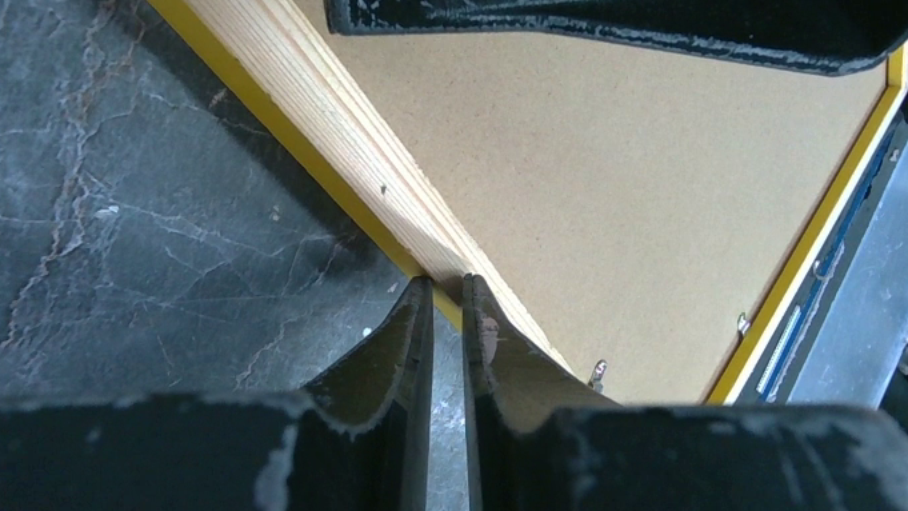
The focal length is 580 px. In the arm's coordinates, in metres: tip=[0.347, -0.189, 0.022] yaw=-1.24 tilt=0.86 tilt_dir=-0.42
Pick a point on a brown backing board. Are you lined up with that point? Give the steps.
Brown backing board: pixel (626, 166)
Where the gripper would land if lowered vertically: (415, 271)
Error right in the picture ~ 0.090 m
Error up in the picture ~ 0.018 m
Picture right, in the arm's axes = (cos(yaw), sin(yaw)) = (cos(-1.24), sin(-1.24)) = (0.325, -0.946)
Picture up, in the arm's axes = (-sin(yaw), cos(yaw)) = (0.946, 0.325)
Move = error right * picture right + error up * picture up = 0.090 * (0.325, -0.946) + 0.018 * (0.946, 0.325) = (0.046, -0.079) m
New position = tip + move = (0.347, -0.189) + (0.046, -0.079) = (0.393, -0.268) m
Distance to move = sqrt(0.046**2 + (-0.079)**2) = 0.091 m
Lined up (within 0.02 m)? 0.091 >= 0.02, so no
